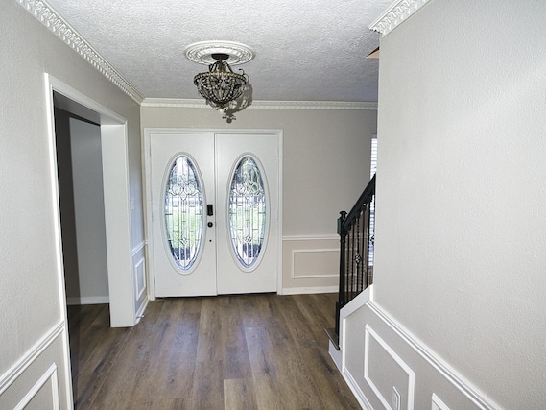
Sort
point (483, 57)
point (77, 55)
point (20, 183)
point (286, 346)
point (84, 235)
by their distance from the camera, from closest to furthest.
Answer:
point (483, 57)
point (20, 183)
point (77, 55)
point (286, 346)
point (84, 235)

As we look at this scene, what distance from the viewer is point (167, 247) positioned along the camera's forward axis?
13.4 feet

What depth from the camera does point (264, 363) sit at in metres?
2.84

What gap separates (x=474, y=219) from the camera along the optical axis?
128 cm

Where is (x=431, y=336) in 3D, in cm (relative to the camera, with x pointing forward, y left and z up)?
(157, -72, -60)

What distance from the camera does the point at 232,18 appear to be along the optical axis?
1830 mm

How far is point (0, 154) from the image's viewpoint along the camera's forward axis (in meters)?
1.34

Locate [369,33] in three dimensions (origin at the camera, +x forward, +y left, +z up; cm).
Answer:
(207, -59, 104)

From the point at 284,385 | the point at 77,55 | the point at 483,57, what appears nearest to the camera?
the point at 483,57

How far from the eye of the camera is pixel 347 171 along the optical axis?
432 cm

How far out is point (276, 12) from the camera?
5.80 feet

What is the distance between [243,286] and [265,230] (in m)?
0.77

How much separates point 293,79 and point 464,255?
7.49 feet

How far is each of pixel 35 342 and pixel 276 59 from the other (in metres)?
2.31

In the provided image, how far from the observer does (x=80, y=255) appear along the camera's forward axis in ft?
13.1

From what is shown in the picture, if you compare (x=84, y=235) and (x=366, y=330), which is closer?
(x=366, y=330)

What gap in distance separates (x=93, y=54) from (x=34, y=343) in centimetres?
184

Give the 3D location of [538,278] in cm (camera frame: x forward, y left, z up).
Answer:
(104, -80, -22)

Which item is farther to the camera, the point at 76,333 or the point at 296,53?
the point at 76,333

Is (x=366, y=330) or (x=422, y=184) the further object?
(x=366, y=330)

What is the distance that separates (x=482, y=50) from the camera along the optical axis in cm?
122

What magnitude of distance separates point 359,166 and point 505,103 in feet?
10.6

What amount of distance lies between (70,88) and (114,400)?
6.93 feet
